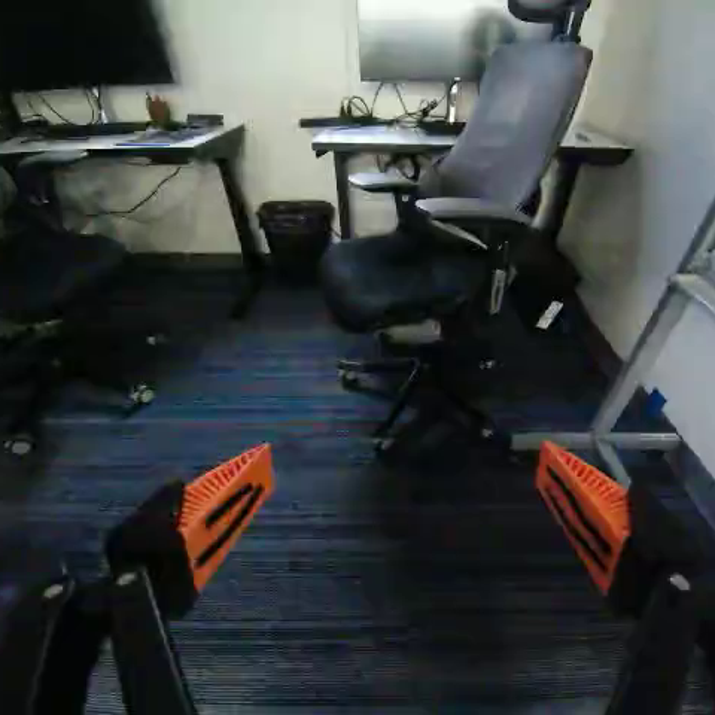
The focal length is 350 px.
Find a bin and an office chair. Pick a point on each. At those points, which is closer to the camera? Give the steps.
Bin: at (297, 236), depth ≈ 185.5 cm
Office chair: at (422, 267), depth ≈ 100.8 cm
Comparison: 100.8 < 185.5
Closer: office chair
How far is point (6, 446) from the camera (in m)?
1.133
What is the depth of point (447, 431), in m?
1.249
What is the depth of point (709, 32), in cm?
101.0
